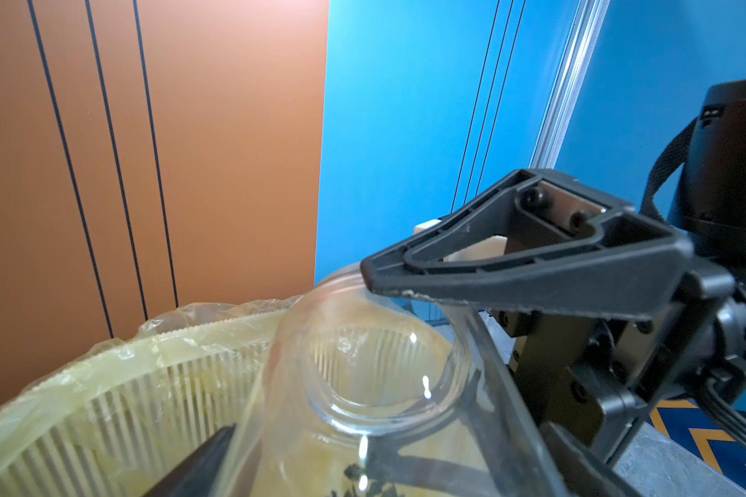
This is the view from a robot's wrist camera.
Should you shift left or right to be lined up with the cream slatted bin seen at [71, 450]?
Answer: left
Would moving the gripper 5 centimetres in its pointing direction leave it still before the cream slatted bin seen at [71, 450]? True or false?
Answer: false
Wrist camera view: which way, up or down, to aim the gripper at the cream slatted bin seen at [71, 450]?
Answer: down
